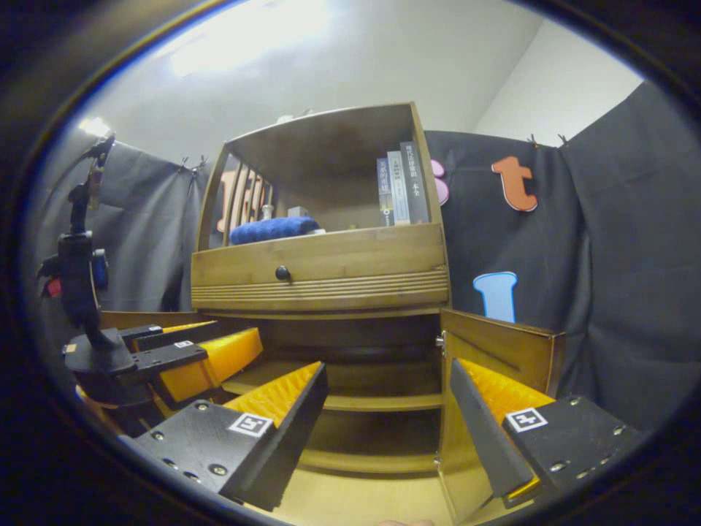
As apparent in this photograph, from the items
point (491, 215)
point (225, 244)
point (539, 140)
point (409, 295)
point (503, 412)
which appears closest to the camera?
point (503, 412)

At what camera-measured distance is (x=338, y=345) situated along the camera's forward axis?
674 millimetres

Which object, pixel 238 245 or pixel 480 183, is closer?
pixel 238 245

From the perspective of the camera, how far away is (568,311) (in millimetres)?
551

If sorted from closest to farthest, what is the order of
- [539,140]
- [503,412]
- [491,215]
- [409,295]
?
[503,412] < [409,295] < [491,215] < [539,140]

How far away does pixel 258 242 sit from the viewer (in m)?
0.419

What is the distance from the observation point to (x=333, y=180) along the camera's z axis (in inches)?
30.76

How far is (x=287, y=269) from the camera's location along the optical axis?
0.385 metres

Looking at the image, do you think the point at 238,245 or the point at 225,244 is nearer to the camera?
the point at 238,245

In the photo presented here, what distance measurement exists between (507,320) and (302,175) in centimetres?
91.6

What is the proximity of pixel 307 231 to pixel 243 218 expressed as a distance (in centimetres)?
35.2

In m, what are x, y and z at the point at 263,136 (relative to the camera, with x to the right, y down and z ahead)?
(-0.275, -0.420, 0.568)

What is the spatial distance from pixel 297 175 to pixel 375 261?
0.606 m

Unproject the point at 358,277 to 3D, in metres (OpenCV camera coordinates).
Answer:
(0.013, 0.027, 0.364)

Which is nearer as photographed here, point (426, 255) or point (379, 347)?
point (426, 255)

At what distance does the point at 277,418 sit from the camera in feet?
0.256

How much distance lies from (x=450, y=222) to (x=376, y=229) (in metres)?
0.469

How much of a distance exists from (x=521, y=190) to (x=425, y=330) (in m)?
0.694

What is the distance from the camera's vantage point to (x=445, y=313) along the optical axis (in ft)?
1.000

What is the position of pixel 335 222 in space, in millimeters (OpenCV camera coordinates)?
(-50, -148, 745)

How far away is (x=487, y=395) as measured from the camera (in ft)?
0.280

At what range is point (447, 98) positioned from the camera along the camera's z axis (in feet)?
4.965

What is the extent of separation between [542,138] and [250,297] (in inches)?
63.61
